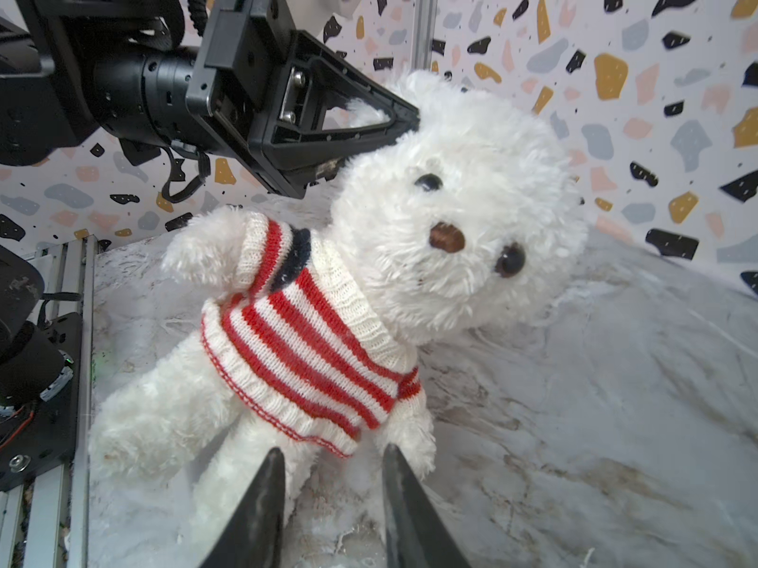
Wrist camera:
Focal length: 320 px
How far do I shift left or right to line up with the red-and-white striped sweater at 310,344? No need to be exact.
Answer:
My estimate is 1 centimetre left.
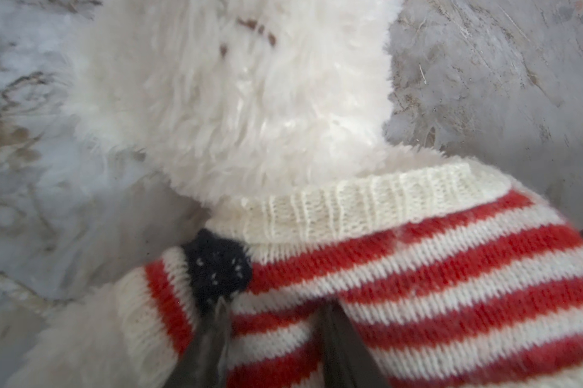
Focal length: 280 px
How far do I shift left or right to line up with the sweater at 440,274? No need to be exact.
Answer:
My estimate is 5 centimetres right.
